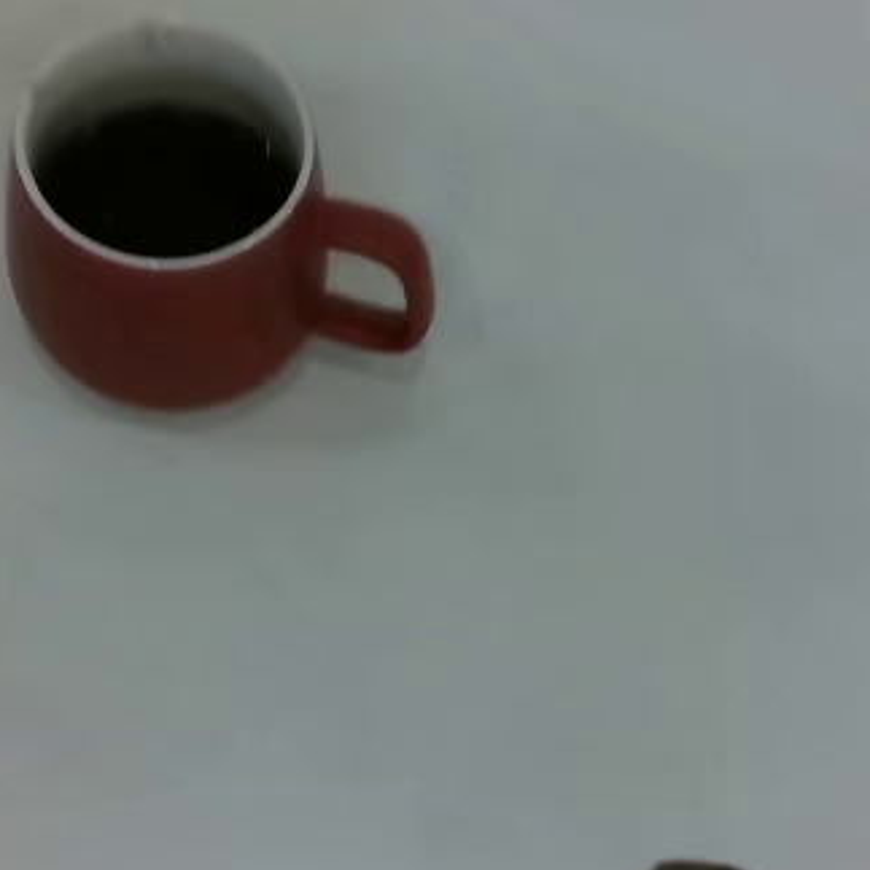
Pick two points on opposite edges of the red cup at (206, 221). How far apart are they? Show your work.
Actual size ≈ 10.7 cm
Endpoints: (151, 25), (252, 386)
Size in pixels = √((252 − 151)² + (386 − 25)²) = 375 px
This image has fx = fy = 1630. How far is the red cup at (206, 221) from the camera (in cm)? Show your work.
Depth = focal length × actual size ÷ size in pixels = 1630 × 10.7 ÷ 375 = 46.5 cm
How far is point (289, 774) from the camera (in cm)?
46.3
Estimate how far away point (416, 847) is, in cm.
46.0
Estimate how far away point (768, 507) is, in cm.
51.8
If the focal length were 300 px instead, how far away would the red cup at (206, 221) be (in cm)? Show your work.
Depth = focal length × actual size ÷ size in pixels = 300 × 10.7 ÷ 375 = 8.6 cm
